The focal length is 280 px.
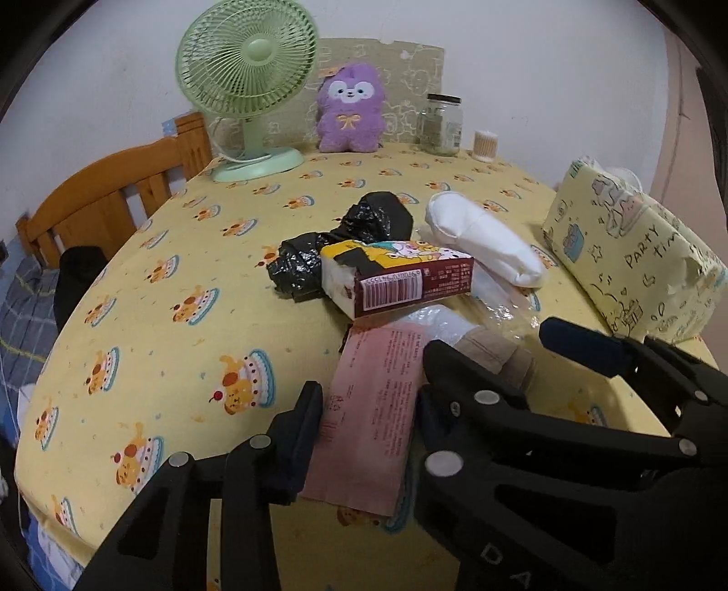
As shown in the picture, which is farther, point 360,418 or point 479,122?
point 479,122

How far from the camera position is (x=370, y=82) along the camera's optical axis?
42.1cm

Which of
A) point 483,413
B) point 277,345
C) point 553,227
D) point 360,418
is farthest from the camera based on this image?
point 553,227

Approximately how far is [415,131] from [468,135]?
0.14 m

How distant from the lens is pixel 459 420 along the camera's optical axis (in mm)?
76

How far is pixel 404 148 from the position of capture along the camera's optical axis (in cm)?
53.5

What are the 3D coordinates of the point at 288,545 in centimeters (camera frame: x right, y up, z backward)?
(-3.0, -8.6, -7.7)

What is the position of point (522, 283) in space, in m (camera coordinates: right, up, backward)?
(0.090, 0.020, -0.145)

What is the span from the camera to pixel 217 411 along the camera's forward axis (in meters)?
0.12

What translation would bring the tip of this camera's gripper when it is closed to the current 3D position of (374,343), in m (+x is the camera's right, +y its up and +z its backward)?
(0.004, 0.023, -0.003)

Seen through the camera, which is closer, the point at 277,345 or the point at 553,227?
the point at 277,345

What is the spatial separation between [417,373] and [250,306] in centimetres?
11.4

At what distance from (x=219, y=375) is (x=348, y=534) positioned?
101 mm

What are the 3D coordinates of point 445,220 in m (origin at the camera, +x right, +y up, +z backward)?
(0.049, 0.061, -0.163)

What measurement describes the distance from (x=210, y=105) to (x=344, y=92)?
284 mm

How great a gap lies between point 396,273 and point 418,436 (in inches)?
2.81

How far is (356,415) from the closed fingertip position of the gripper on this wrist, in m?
0.02

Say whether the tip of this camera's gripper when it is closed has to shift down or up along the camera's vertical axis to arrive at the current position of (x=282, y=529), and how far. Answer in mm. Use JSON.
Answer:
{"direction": "down", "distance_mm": 47}

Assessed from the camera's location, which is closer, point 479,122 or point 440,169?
point 440,169

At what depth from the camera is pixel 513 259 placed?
0.14 metres

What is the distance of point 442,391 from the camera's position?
0.09 metres

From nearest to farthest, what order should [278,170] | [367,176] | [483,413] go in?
[483,413]
[367,176]
[278,170]

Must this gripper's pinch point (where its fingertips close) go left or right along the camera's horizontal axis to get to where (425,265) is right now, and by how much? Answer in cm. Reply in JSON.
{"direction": "right", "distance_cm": 2.7}

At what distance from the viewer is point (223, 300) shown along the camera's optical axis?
0.17m

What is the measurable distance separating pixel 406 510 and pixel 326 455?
39 millimetres

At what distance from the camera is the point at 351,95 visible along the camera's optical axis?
0.42 m

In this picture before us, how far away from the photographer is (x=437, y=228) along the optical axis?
16.3cm
